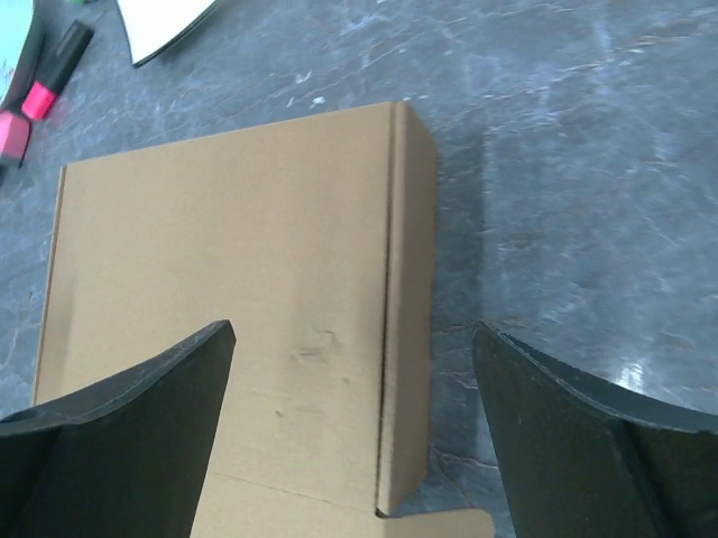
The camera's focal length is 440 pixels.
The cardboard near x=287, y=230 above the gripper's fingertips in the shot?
yes
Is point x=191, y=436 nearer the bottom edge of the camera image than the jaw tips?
yes
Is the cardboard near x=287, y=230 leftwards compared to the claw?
yes
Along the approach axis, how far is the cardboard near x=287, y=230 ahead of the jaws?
0.07m
